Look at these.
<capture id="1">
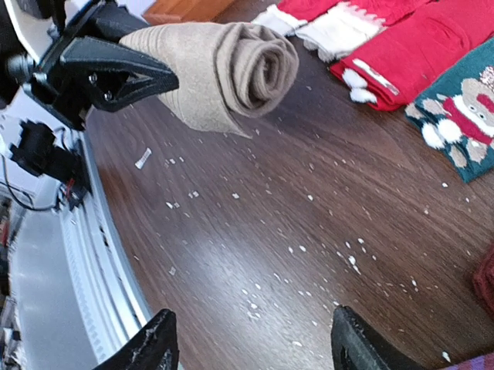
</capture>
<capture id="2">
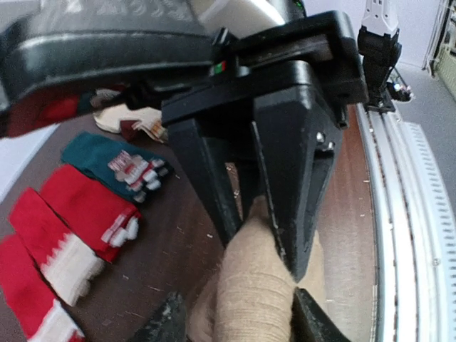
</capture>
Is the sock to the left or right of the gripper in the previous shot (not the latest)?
Right.
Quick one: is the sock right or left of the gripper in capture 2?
Left.
